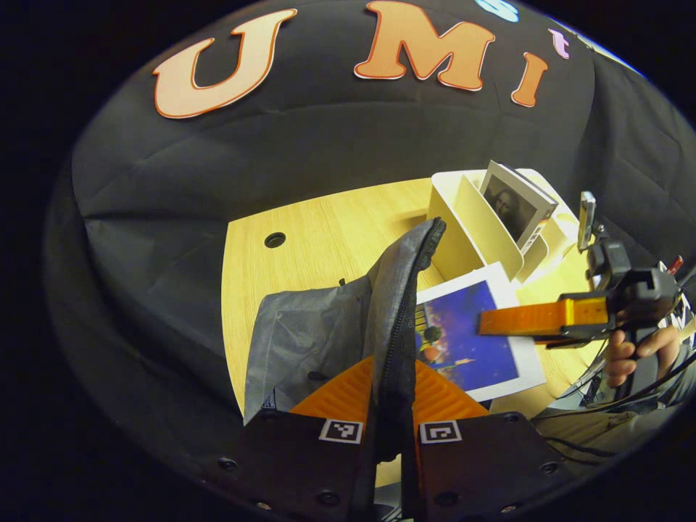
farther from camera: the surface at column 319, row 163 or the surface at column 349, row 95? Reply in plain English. That's the surface at column 319, row 163.
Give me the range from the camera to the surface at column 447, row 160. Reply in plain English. It's 629 millimeters away.
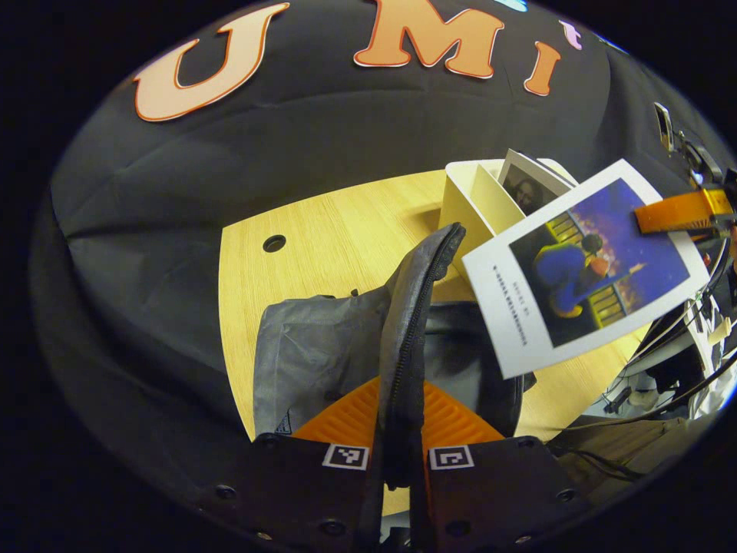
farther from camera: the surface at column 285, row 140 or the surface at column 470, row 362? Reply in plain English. That's the surface at column 285, row 140.
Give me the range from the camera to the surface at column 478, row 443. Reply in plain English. It's 61 millimeters away.
